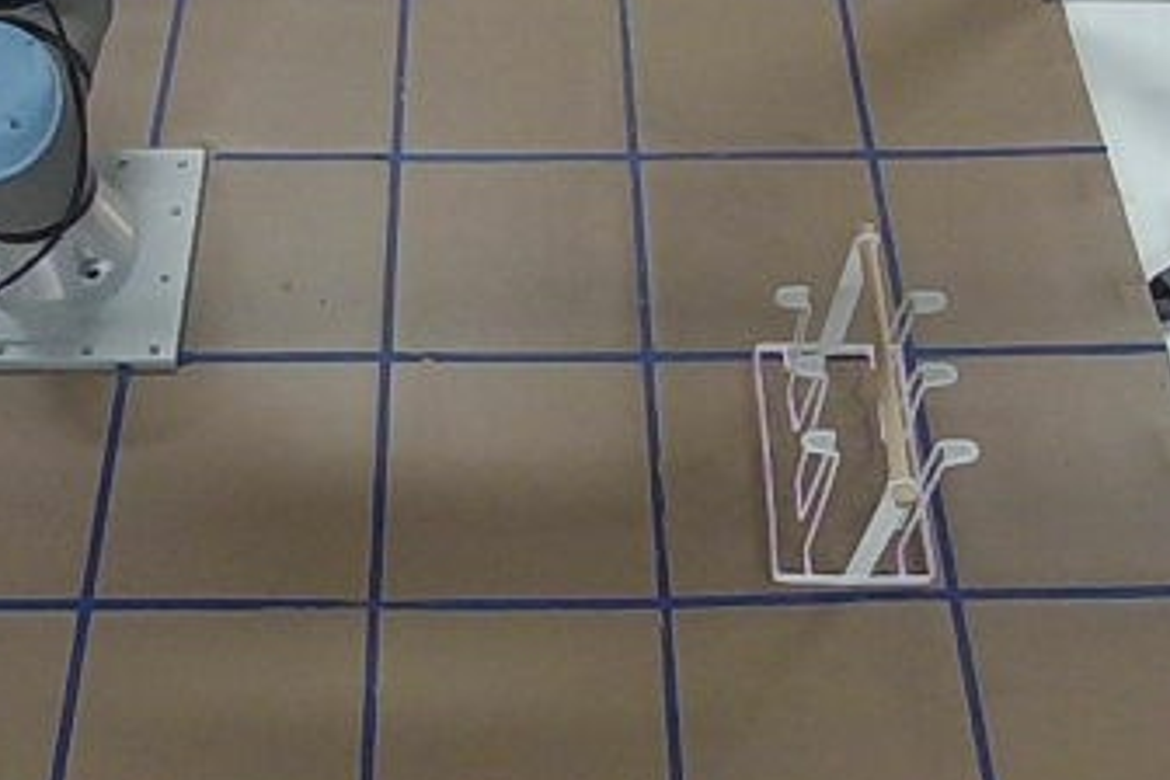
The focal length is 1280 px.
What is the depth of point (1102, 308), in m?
1.20
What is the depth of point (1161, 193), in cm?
136.7
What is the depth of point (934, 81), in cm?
134.9
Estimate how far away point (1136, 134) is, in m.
1.41
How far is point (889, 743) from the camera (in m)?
1.00
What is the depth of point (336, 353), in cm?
118.3
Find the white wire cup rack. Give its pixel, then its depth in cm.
(851, 478), 111.5 cm
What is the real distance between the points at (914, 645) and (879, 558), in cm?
7.5
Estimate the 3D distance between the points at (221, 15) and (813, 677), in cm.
92.6
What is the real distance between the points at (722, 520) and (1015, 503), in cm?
25.3
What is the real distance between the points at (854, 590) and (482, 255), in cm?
46.7
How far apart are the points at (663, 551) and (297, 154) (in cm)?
55.6
